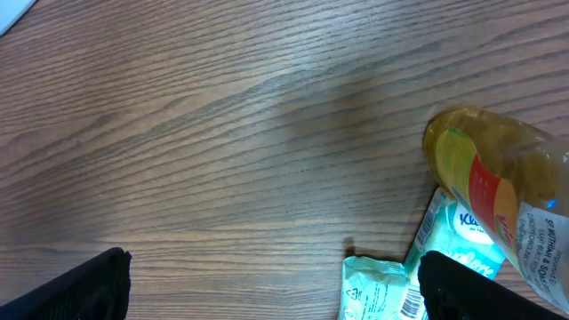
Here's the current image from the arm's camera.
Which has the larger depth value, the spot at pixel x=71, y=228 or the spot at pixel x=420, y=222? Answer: It would be the spot at pixel x=71, y=228.
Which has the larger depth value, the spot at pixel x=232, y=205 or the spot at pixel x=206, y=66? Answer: It would be the spot at pixel x=232, y=205.
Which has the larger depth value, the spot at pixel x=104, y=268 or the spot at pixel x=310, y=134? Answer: It would be the spot at pixel x=310, y=134.
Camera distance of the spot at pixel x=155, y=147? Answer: Somewhere near 25cm.
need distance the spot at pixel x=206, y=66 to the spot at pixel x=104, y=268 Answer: Around 17cm.
